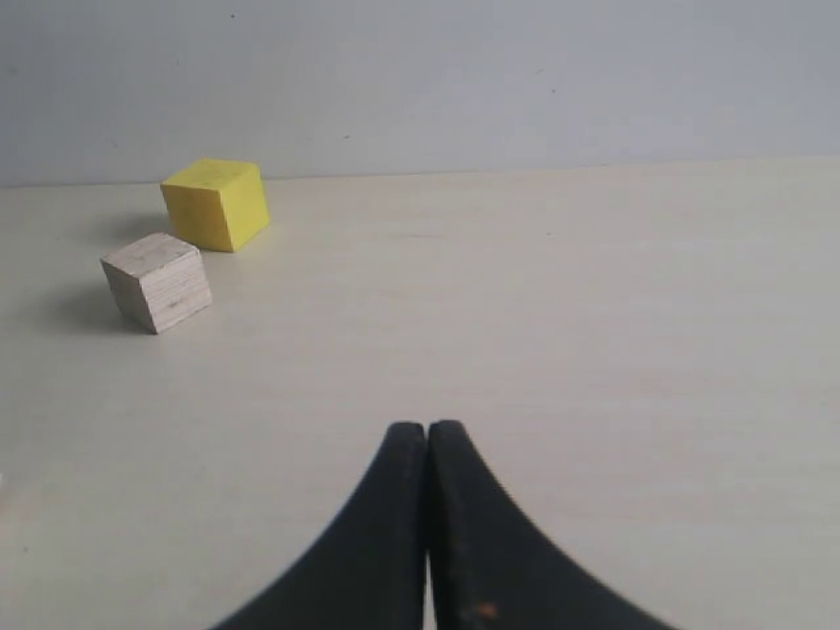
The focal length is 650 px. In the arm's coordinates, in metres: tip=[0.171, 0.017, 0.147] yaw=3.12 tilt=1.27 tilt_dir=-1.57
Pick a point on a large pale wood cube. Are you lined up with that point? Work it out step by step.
Large pale wood cube: at (155, 276)
Where the gripper would land if lowered vertically: below the image
Offset right in the image: about -0.191 m
Offset up in the image: about 0.293 m
Image right, in the arm's axes = (cos(yaw), sin(yaw)) = (cos(3.12), sin(3.12)) = (-1.000, 0.022)
Image up, in the arm's axes = (-sin(yaw), cos(yaw)) = (-0.022, -1.000)
Move = offset right * image right + offset up * image up = -0.191 * (-1.000, 0.022) + 0.293 * (-0.022, -1.000) = (0.185, -0.297) m
Goal = tip + move = (0.171, 0.017) + (0.185, -0.297) = (0.356, -0.280) m
Distance to move = sqrt(0.185^2 + (-0.297)^2) = 0.350 m
Lined up (within 0.02 m)? 0.350 >= 0.02, so no
